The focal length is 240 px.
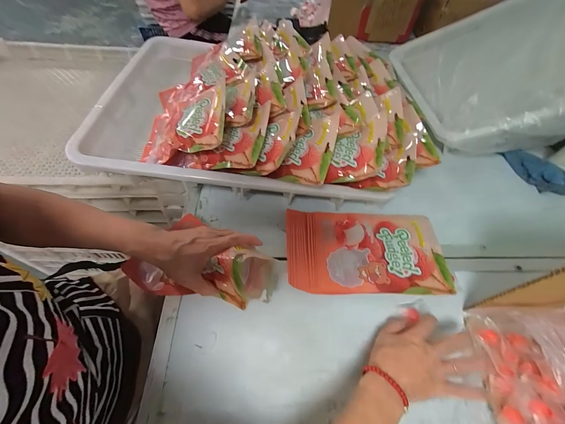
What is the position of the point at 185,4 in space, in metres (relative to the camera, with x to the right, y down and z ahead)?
(-0.401, -0.860, 1.014)

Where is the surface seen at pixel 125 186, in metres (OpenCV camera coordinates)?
(-0.342, -0.055, 0.533)

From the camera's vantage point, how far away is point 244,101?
0.498m

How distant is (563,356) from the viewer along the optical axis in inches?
10.50

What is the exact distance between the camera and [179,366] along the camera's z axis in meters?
0.350

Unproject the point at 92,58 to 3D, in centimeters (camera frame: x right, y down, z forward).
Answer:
(-58.7, -47.6, 75.8)

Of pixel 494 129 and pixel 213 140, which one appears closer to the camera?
pixel 213 140

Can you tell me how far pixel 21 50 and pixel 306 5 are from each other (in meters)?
1.099

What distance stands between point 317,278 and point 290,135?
25.0 cm

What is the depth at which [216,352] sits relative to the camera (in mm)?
362

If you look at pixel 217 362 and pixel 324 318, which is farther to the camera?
pixel 324 318

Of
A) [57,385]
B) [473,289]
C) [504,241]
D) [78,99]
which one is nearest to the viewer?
[57,385]

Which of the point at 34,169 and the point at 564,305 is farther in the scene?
the point at 34,169

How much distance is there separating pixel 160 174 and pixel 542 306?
59.8 cm

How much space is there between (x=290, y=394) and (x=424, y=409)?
0.183 metres

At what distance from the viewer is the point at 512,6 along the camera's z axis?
75.4 cm

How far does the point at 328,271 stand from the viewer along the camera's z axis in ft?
1.379

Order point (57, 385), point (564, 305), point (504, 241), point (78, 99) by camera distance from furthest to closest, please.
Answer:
point (78, 99)
point (504, 241)
point (564, 305)
point (57, 385)

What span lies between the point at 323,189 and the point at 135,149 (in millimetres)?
389

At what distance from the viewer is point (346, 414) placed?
0.864 feet

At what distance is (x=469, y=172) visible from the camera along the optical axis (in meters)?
0.584

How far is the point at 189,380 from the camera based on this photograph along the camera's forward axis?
0.342 m

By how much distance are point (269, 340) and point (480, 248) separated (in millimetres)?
449
